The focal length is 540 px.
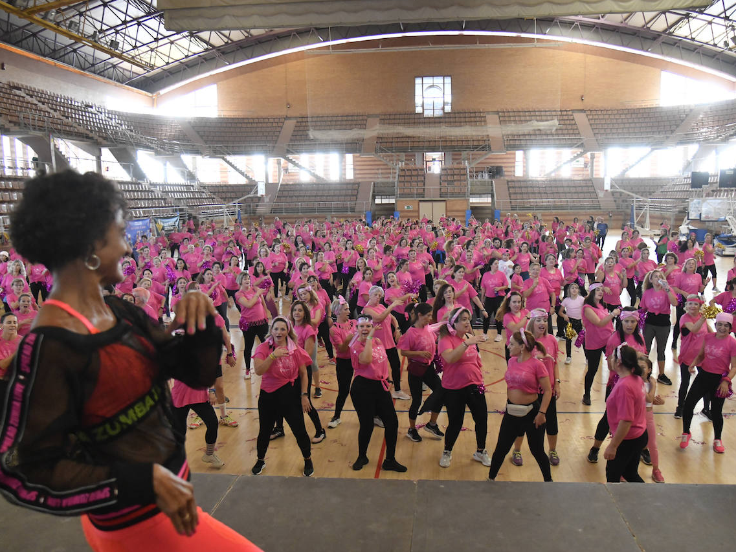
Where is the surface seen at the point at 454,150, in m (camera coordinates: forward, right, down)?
(34.79, 5.58, -8.12)

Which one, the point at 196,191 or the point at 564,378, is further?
the point at 196,191

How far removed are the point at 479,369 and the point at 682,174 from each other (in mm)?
33178

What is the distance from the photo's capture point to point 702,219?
2335cm

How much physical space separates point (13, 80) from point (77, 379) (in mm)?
33320

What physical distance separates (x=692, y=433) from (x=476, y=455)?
8.88 ft

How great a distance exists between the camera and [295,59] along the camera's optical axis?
3787 centimetres

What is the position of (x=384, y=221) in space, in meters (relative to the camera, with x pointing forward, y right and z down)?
(24.24, 0.77, -2.44)

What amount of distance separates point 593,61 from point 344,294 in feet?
105

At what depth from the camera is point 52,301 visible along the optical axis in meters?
1.42

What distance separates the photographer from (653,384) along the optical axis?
4857 millimetres

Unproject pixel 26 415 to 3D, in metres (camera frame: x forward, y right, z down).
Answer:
(1.30, -0.82, 0.34)

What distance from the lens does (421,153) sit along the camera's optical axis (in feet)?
117

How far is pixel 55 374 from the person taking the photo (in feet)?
4.30

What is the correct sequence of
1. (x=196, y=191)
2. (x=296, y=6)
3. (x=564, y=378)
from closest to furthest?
(x=564, y=378) → (x=296, y=6) → (x=196, y=191)

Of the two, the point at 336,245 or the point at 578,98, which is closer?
the point at 336,245

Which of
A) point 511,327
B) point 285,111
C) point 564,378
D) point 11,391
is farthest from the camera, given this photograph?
point 285,111

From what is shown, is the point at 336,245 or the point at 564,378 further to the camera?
the point at 336,245

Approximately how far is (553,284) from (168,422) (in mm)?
8867

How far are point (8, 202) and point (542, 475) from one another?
19.8 m

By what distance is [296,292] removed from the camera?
7.41 m

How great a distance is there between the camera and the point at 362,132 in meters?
29.4

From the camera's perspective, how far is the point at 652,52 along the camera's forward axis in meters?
34.3
